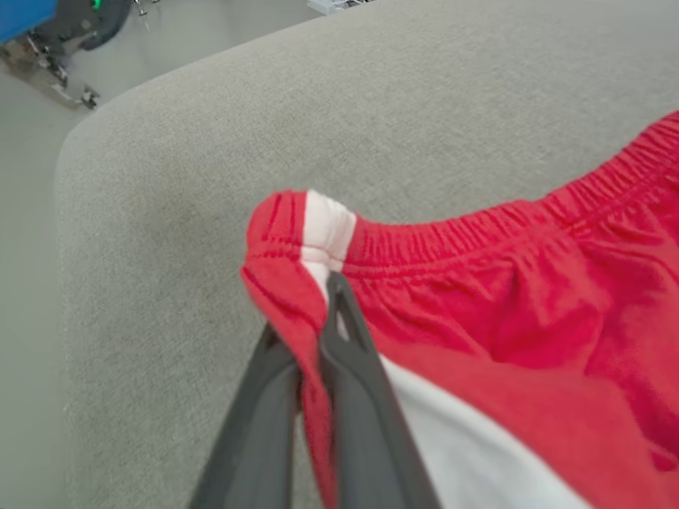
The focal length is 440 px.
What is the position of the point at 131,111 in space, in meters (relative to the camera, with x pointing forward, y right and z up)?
(0.294, -0.144, 0.099)

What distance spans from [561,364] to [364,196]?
0.108 metres

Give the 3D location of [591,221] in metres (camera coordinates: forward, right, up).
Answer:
(0.163, 0.093, 0.012)

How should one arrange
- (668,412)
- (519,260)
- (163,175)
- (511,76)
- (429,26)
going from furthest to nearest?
(429,26) > (511,76) > (163,175) > (519,260) > (668,412)

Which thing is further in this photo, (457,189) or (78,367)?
(457,189)

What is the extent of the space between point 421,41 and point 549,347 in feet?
0.878

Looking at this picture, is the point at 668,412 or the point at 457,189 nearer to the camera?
the point at 668,412

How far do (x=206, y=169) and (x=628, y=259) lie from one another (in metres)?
0.193

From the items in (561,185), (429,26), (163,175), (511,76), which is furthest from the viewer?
(429,26)

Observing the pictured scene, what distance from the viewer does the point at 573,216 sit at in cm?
16.7

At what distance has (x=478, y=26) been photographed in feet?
1.125

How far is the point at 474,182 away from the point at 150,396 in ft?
0.520

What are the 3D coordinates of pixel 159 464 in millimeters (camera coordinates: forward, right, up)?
(133, -57, -66)

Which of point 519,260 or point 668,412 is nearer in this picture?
point 668,412

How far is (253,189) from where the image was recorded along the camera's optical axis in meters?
0.215

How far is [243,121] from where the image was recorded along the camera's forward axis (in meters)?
0.263

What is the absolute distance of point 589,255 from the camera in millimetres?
154

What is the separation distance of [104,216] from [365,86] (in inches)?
6.77

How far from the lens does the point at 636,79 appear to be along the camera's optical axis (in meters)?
0.259

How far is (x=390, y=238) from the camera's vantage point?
6.17 inches

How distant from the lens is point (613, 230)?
0.159 metres

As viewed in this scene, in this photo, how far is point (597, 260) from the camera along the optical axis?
0.151 m

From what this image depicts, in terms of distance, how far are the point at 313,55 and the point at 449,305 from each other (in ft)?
0.817
